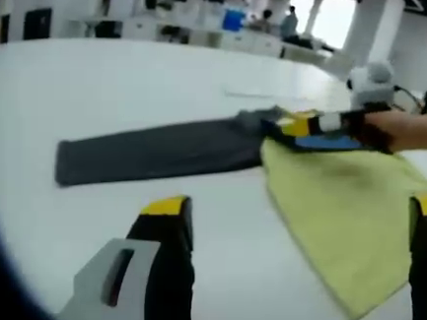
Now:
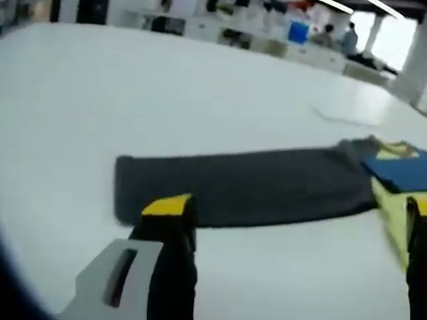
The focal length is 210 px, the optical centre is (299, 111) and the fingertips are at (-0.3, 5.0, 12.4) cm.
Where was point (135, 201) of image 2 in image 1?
[75, 169]
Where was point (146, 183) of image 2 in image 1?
[82, 157]
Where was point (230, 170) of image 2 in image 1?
[145, 141]
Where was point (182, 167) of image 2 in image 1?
[110, 142]
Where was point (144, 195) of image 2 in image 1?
[81, 165]
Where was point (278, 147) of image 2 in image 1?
[187, 120]
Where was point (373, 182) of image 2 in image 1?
[264, 144]
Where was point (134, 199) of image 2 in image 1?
[74, 168]
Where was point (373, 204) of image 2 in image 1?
[256, 162]
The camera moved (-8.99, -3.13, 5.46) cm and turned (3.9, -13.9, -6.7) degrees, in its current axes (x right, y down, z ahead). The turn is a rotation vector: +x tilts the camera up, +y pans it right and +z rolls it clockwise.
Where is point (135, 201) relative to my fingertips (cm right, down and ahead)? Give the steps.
Match in image 1: (75, 169)
Lens distortion: too large to triangulate
Depth ≈ 13.7 cm
Right of the camera ≈ -15.2 cm
Down from the camera ≈ 8.4 cm
From the fingertips = (right, down, depth) − fingertips = (-15.2, 8.4, 13.7) − (-0.3, 5.0, 12.4) = (-14.9, 3.4, 1.3) cm
Is that point where the fingertips would close? no
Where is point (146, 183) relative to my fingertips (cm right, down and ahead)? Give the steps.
Match in image 1: (82, 157)
Lens distortion: too large to triangulate
Depth ≈ 16.0 cm
Right of the camera ≈ -15.4 cm
Down from the camera ≈ 7.3 cm
From the fingertips = (right, down, depth) − fingertips = (-15.4, 7.3, 16.0) − (-0.3, 5.0, 12.4) = (-15.1, 2.3, 3.6) cm
Is that point where the fingertips would close? no
